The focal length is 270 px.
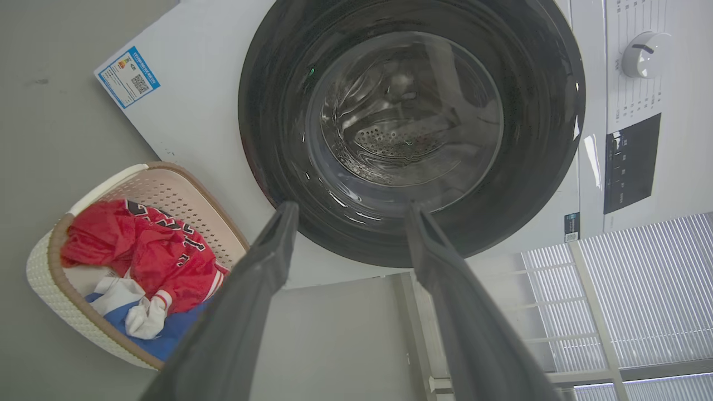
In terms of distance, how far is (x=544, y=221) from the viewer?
483 millimetres

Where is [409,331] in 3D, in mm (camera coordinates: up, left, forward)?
(-920, -361, 1788)

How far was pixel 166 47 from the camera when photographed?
42.1 cm

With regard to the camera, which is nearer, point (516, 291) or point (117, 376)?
point (117, 376)

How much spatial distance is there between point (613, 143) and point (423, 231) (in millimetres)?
495

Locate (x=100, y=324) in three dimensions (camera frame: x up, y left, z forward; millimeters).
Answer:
(-155, 296, 305)

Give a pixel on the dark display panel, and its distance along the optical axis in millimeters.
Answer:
[629, 165], 419 millimeters

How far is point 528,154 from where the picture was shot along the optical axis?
39.1 cm

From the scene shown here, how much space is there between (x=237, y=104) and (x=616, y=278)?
2059 millimetres

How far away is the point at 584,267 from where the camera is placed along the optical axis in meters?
1.550

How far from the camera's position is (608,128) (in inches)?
15.35

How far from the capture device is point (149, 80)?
1.495 ft

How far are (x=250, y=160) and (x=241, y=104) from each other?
0.093 meters

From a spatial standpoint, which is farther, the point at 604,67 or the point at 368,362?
the point at 368,362

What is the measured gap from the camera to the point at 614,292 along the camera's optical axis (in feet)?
4.798

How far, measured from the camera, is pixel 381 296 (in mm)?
1533

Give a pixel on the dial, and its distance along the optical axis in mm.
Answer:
(640,53), 324 mm

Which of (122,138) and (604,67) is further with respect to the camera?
(122,138)

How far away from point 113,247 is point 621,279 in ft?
7.142
